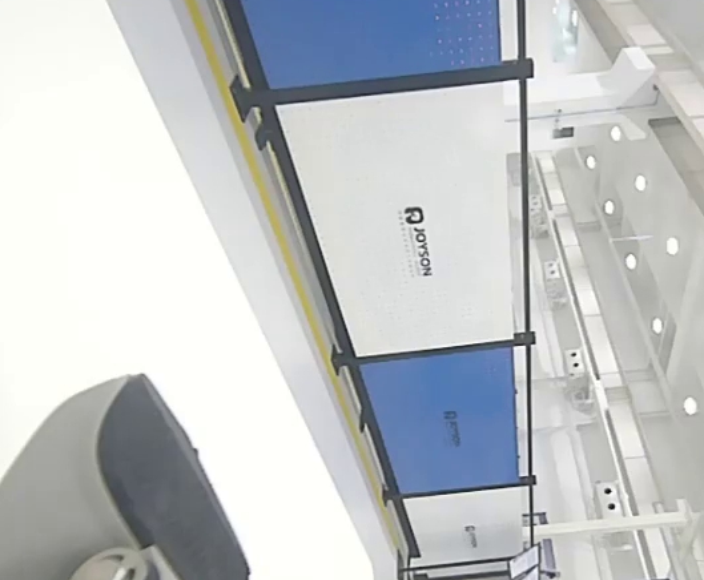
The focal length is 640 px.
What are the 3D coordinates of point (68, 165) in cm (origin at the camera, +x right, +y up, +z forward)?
(-15.2, 6.5, 38.6)

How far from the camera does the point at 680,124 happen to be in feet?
20.141

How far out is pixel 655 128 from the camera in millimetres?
6354

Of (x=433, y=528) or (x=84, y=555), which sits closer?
(x=84, y=555)

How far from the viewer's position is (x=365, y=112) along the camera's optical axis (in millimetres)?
2372

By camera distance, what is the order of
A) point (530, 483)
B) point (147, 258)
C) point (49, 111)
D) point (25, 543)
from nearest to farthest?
point (25, 543) → point (49, 111) → point (147, 258) → point (530, 483)

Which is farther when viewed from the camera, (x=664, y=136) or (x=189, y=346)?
(x=664, y=136)

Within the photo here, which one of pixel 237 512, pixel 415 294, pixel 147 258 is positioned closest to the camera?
pixel 147 258

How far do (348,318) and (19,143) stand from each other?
2.620 meters

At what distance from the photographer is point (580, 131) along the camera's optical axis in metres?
6.898

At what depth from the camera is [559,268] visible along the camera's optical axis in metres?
6.644

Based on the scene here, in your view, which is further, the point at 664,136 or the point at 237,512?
the point at 664,136

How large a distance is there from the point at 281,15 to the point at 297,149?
1.461ft

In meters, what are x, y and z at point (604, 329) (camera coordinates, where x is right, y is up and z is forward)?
(2.830, -0.422, 6.334)

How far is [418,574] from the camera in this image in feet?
13.147

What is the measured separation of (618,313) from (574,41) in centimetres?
328.7

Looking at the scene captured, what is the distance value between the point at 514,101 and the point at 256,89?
1065 mm

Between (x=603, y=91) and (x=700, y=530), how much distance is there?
4445 millimetres

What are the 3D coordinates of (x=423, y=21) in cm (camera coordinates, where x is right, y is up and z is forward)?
(26.7, 90.3, 220.4)

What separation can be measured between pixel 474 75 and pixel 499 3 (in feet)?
0.769

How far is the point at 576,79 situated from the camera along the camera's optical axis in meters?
6.233

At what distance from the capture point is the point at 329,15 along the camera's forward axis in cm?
224.1

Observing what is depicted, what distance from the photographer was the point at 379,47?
89.51 inches
